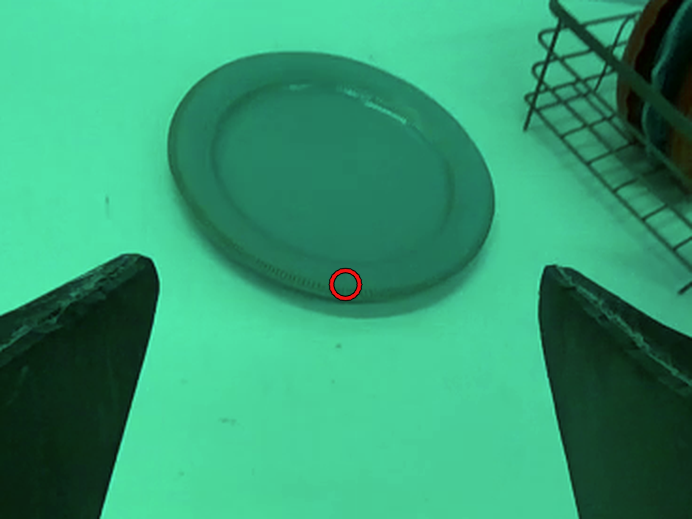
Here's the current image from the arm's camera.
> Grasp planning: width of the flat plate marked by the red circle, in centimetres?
21.6 centimetres
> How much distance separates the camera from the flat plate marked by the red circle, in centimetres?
42.9 centimetres
